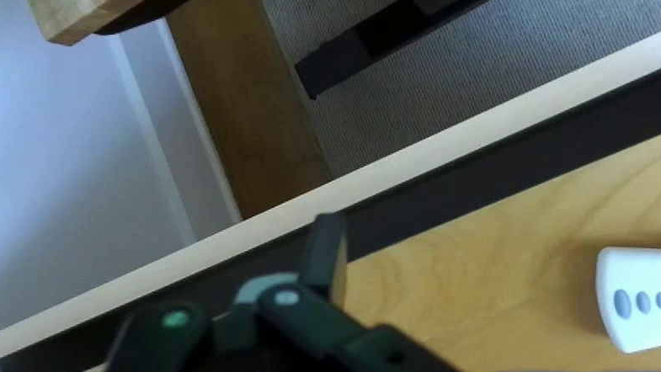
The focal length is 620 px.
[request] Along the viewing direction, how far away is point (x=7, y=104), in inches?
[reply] 35.5 inches.
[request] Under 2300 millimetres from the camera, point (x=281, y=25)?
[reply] Yes.
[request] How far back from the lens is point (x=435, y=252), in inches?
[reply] 16.1 inches.
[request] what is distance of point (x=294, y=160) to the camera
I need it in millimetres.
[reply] 1274 millimetres.
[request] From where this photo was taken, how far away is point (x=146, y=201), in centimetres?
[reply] 108.3 centimetres.
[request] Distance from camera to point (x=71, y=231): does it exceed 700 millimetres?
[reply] Yes.
